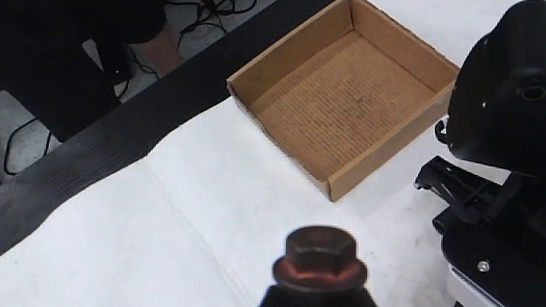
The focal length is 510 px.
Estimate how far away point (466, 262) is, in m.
0.241
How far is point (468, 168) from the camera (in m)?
0.442
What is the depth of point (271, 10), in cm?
57.8
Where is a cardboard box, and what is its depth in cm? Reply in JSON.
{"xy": [342, 97], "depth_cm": 50.0}
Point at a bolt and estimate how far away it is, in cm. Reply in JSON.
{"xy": [317, 259], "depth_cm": 10.4}
